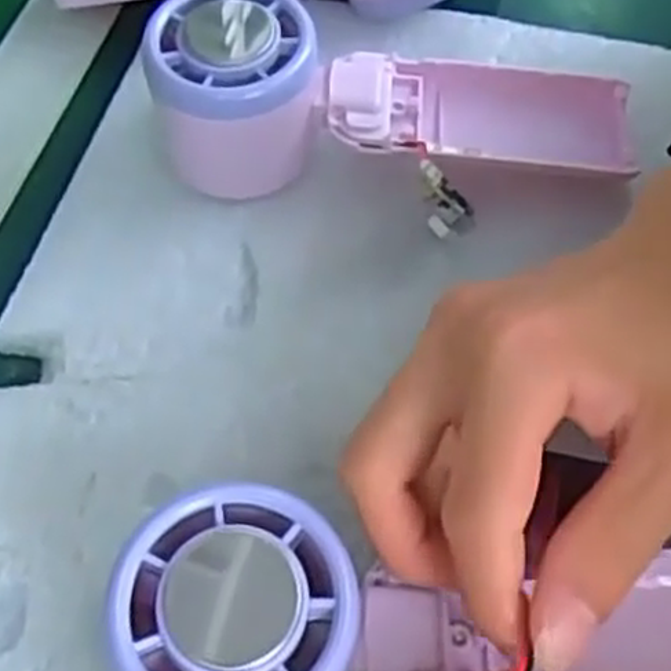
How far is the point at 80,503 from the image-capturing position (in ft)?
0.991

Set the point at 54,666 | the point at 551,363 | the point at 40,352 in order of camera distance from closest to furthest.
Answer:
the point at 551,363 → the point at 54,666 → the point at 40,352

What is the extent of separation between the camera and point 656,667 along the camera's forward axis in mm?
273

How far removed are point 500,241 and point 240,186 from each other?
0.303ft

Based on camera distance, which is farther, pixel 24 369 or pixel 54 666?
pixel 24 369

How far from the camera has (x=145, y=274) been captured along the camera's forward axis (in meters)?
0.340

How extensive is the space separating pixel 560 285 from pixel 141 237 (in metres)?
0.159

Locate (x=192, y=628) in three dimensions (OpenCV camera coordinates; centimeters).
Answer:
(-3.1, 6.3, 23.2)

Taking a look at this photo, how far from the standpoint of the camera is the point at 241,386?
0.319 meters

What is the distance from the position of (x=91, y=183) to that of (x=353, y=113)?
0.322 feet

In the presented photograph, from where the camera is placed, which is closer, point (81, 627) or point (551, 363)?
point (551, 363)

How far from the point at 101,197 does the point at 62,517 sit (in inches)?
4.48

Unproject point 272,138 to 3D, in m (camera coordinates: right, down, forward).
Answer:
(-0.022, -0.070, 0.351)

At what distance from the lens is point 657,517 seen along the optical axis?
0.232 meters

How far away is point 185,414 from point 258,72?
4.24 inches

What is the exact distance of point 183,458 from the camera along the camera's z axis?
0.309 metres

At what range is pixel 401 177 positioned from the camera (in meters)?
0.349

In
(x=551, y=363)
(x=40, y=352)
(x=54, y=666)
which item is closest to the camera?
(x=551, y=363)

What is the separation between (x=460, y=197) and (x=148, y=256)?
0.107 meters

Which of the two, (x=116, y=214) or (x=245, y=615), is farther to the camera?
(x=116, y=214)

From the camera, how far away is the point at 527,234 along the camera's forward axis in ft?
1.119

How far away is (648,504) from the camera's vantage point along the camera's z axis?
232mm

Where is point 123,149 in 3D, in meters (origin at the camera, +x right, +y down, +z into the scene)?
(-0.077, -0.068, 0.366)
